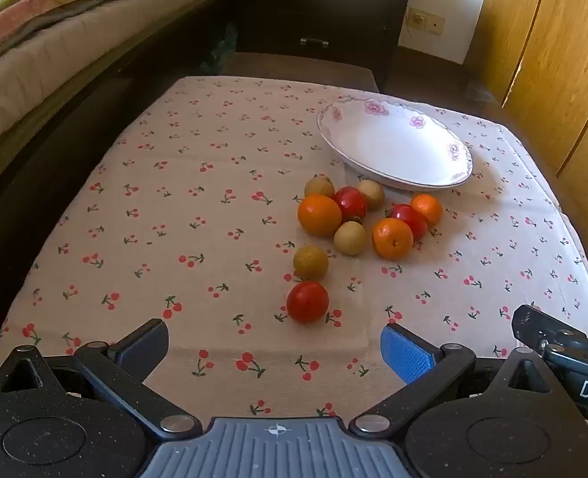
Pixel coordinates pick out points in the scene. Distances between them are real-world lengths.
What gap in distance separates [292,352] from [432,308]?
0.117m

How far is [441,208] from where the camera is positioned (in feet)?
0.930

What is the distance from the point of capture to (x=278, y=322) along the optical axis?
220 millimetres

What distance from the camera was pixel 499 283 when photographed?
0.266 metres

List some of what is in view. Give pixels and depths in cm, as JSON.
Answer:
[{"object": "white floral plate", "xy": [393, 144], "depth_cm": 38.1}, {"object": "cherry-print tablecloth", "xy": [189, 224], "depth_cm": 26.5}]

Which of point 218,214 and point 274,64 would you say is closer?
point 218,214

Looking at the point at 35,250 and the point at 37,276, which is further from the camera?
the point at 35,250

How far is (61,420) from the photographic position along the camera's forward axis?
0.050 meters

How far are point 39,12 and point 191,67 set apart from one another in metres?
0.446

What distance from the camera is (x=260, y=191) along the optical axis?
30.2 centimetres

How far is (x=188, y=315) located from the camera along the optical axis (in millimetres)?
213

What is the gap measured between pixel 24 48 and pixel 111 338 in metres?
0.269

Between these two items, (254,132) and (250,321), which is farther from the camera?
(254,132)

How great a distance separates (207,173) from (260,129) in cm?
10.4

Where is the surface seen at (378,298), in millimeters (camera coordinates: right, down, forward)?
(64, 44, 244)

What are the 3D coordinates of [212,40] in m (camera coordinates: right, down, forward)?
(-0.206, -0.521, 0.746)

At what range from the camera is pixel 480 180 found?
1.211 feet

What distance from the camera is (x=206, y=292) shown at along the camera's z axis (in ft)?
0.744
